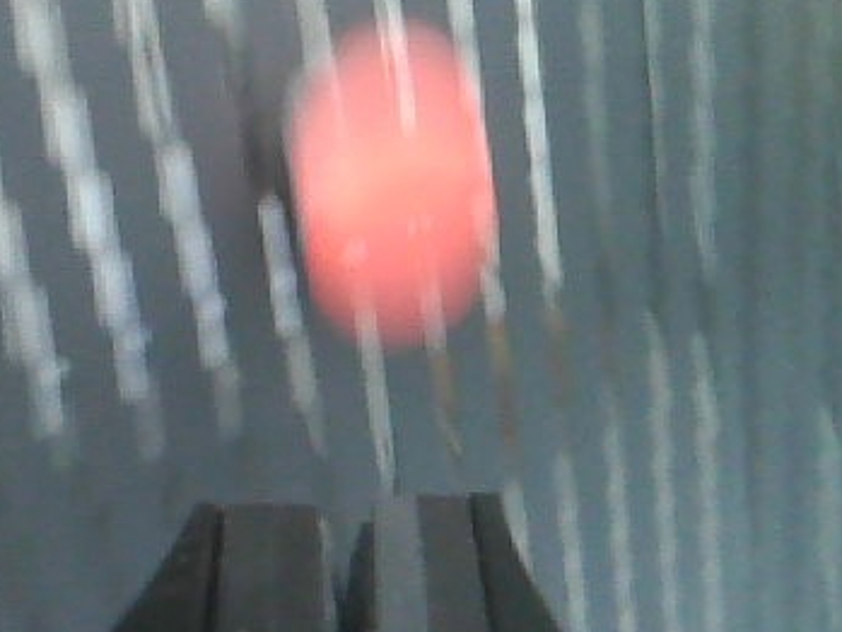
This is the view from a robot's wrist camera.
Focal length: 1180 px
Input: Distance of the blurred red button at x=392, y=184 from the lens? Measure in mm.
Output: 203 millimetres
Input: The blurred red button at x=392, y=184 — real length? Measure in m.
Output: 0.066 metres
